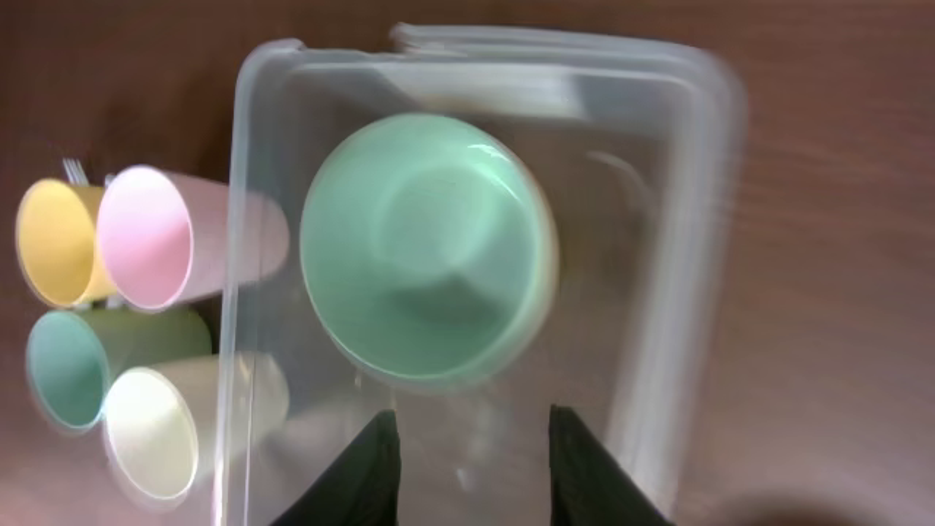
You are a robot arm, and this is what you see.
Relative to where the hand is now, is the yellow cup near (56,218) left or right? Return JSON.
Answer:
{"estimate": "left"}
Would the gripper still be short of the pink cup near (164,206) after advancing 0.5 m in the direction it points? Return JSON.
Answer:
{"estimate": false}
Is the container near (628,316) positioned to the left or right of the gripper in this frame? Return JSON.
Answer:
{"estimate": "right"}
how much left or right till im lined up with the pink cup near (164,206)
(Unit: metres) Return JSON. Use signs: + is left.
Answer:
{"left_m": 0.182}
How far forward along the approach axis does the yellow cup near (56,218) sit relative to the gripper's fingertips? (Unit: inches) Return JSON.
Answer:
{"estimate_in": 8.5}
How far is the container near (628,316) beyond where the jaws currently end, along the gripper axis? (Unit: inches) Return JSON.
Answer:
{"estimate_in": 5.4}
